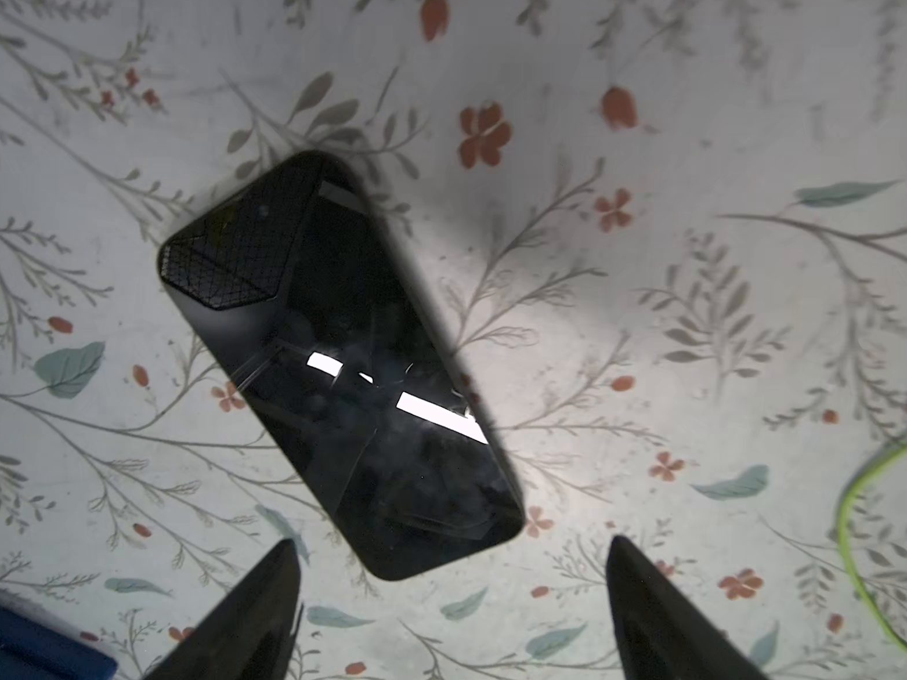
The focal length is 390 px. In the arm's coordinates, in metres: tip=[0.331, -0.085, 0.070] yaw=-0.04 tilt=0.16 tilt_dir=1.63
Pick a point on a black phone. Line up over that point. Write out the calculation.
Black phone: pixel (281, 277)
Going straight down, the gripper lands at: (451, 445)
Offset right in the image ≈ -0.052 m
Offset up in the image ≈ 0.057 m
Image right, in the arm's axes = (cos(yaw), sin(yaw)) = (cos(-0.04), sin(-0.04)) = (0.999, -0.040)
Image up, in the arm's axes = (-sin(yaw), cos(yaw)) = (0.040, 0.999)
Move = offset right × image right + offset up × image up = -0.052 × (0.999, -0.040) + 0.057 × (0.040, 0.999) = (-0.050, 0.059) m
Target = tip + move = (0.331, -0.085) + (-0.050, 0.059) = (0.281, -0.026) m
Distance to move = √((-0.050)² + 0.059²) = 0.077 m
Lined up already (within 0.02 m)? 0.077 ≥ 0.02, so no
